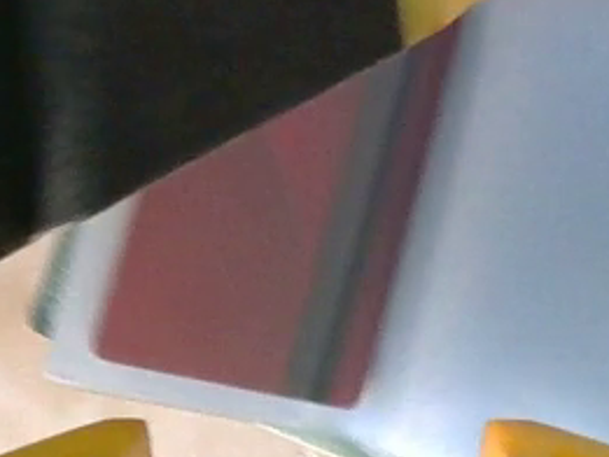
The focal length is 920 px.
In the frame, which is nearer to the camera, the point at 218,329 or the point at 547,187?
the point at 547,187

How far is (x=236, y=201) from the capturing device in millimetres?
192

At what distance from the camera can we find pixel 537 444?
0.281ft

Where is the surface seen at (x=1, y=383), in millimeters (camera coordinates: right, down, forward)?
(-73, 37, 228)

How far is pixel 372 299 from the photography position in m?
0.181

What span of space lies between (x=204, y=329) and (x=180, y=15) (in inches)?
4.86

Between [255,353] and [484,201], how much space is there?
0.055 meters

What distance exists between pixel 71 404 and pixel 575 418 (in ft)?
0.381

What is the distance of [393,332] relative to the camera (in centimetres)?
17.8

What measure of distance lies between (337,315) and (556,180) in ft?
0.162

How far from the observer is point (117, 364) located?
0.201 m

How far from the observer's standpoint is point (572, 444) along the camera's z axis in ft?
0.283

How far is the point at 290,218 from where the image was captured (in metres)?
0.187

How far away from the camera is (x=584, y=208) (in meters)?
0.164

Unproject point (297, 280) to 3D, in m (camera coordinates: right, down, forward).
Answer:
(-0.001, 0.010, 0.185)

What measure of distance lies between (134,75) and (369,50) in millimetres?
23

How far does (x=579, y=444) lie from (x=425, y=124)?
0.102m

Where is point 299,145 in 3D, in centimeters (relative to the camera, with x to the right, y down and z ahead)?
(-0.1, -1.7, 18.8)

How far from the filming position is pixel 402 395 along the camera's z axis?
0.174 metres

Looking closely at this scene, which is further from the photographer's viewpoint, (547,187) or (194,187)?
(194,187)
